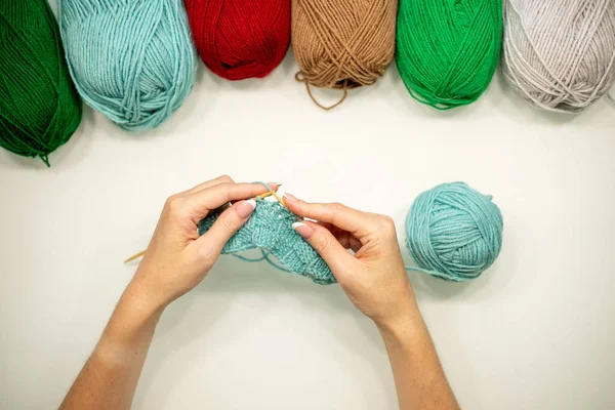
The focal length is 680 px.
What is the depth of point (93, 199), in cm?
77.6
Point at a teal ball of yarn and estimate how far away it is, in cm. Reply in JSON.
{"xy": [454, 232], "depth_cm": 70.0}
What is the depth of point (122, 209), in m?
0.775
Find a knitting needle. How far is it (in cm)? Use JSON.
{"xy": [222, 207], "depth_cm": 69.1}
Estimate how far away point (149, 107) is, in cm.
72.4
